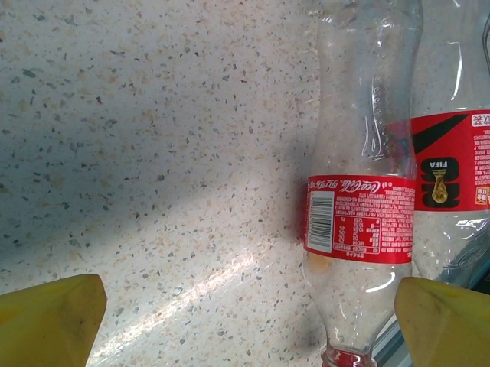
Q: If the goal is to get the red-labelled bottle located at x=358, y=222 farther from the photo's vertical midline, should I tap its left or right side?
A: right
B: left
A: B
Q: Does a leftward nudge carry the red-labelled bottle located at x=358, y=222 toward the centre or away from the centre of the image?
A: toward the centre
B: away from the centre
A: A
